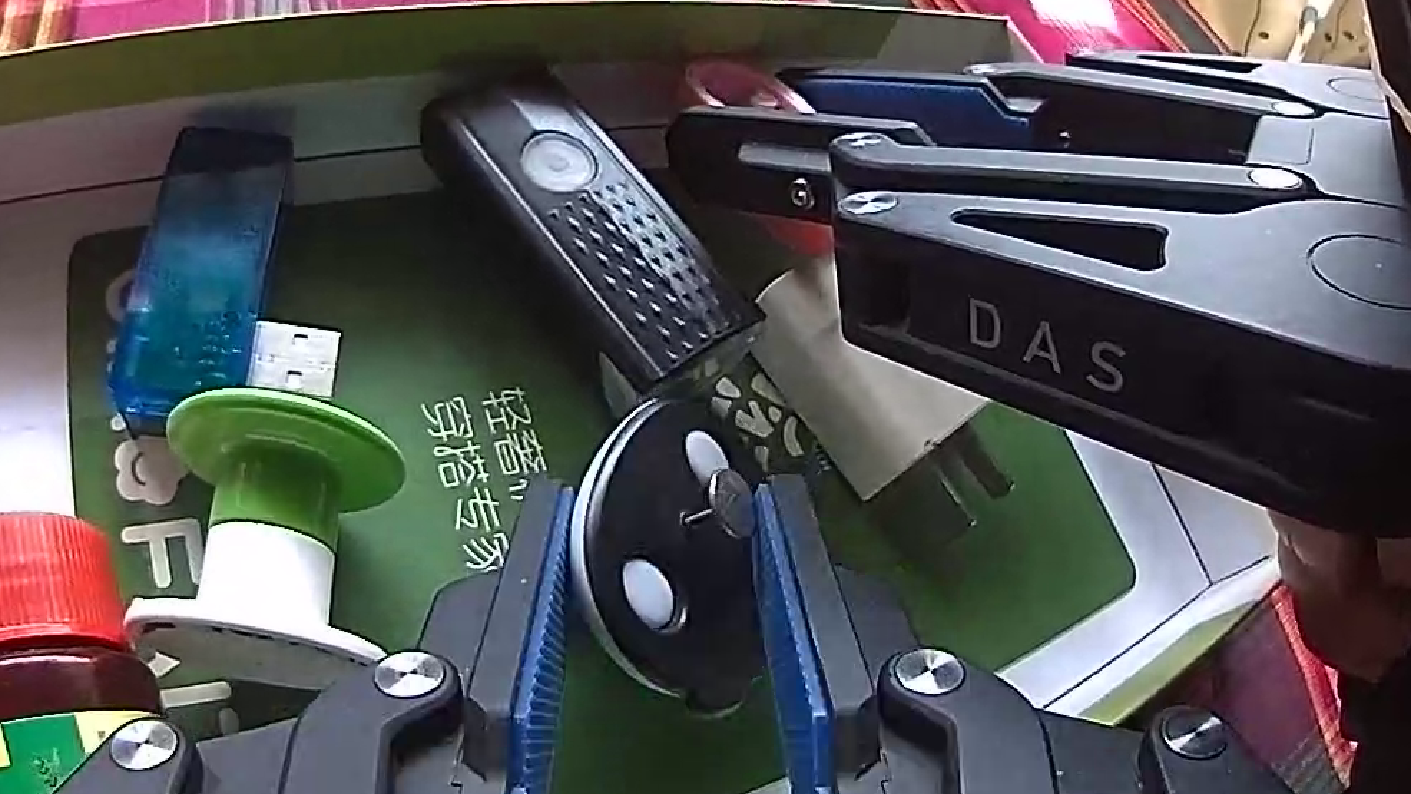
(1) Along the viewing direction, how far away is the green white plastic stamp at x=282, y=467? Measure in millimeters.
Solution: From the viewpoint of this photo, the green white plastic stamp at x=282, y=467 is 102 millimeters away.
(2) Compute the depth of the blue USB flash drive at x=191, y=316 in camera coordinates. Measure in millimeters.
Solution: In camera coordinates, the blue USB flash drive at x=191, y=316 has a depth of 119 millimeters.
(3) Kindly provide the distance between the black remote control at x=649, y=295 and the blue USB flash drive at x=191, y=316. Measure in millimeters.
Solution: From the black remote control at x=649, y=295 to the blue USB flash drive at x=191, y=316 it is 71 millimeters.
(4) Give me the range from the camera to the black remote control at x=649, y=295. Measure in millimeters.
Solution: The black remote control at x=649, y=295 appears at a camera distance of 137 millimeters.
